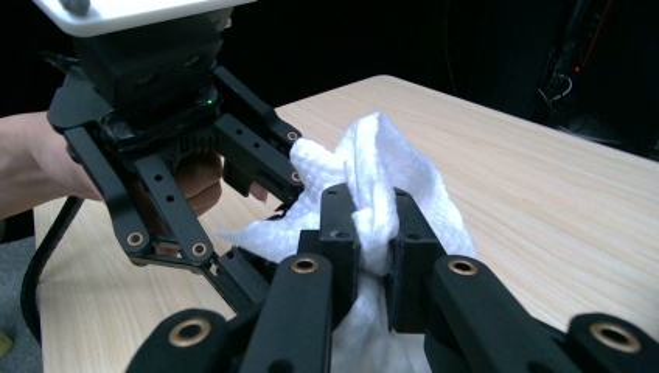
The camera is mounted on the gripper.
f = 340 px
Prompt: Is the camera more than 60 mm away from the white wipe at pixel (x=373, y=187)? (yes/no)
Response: yes

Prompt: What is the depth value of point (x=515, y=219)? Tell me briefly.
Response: The camera is separated from point (x=515, y=219) by 32.9 cm.

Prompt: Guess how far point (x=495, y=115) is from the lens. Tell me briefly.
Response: Along the camera's viewing axis, point (x=495, y=115) is 51.5 cm out.

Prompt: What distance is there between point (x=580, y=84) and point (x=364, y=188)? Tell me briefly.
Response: Measured in 3D, the distance from point (x=580, y=84) to point (x=364, y=188) is 199.4 cm.

